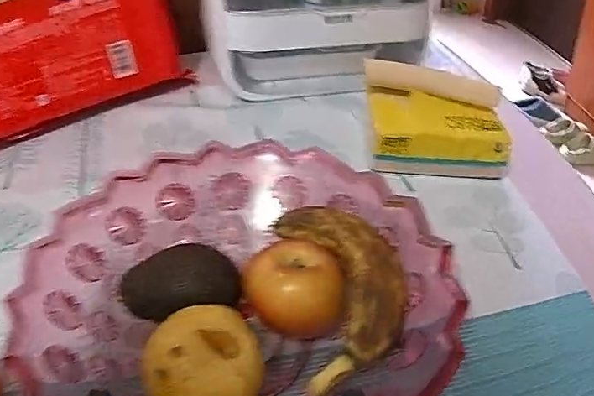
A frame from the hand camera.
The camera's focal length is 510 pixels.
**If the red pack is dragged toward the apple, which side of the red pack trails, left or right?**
left

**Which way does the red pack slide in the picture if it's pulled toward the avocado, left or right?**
right

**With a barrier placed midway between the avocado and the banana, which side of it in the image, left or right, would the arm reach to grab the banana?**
right

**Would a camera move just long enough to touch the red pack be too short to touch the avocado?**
no

